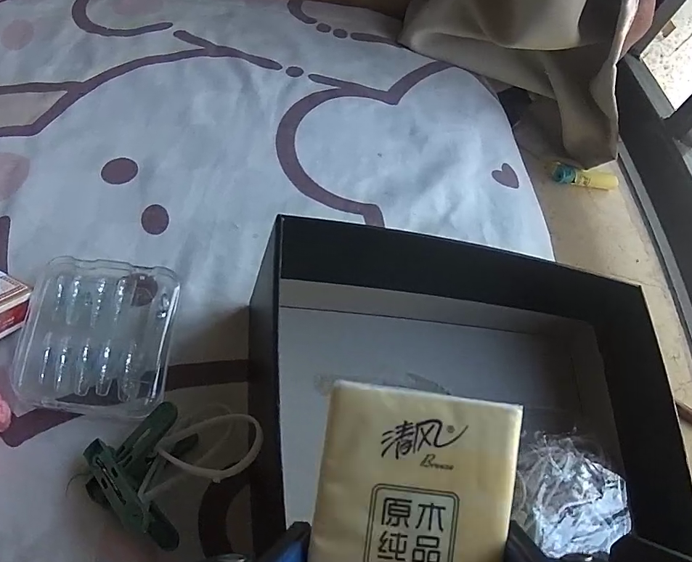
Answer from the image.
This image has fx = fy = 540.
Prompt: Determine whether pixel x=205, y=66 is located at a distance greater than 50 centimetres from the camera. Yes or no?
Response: No.

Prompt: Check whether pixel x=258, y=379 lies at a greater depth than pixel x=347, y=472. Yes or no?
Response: Yes.

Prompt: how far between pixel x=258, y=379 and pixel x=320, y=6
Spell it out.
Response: Thirty-six centimetres.

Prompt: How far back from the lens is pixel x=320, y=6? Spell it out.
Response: Forty-four centimetres.

